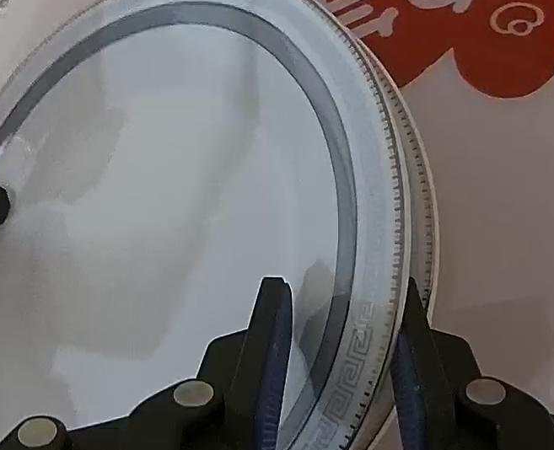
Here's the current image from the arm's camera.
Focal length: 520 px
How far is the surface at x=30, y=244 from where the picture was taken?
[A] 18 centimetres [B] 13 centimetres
[A]
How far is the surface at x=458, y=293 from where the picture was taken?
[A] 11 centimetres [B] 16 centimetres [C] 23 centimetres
[B]
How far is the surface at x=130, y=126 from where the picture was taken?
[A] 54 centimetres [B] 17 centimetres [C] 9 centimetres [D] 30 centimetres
[B]
